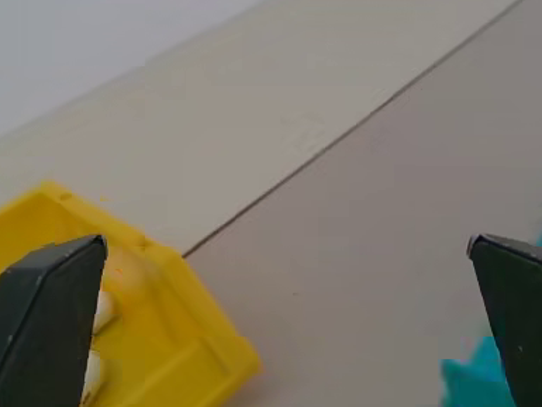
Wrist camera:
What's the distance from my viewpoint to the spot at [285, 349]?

Approx. 27.7 centimeters.

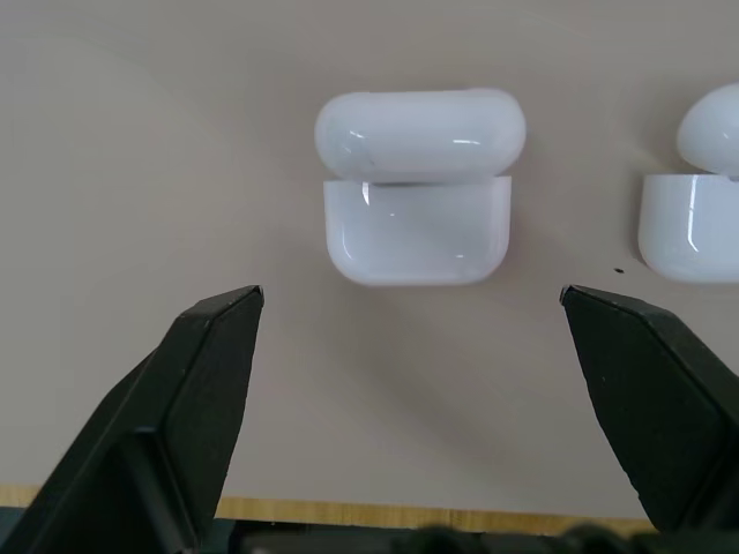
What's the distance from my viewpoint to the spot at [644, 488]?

Approx. 7.1 centimeters.

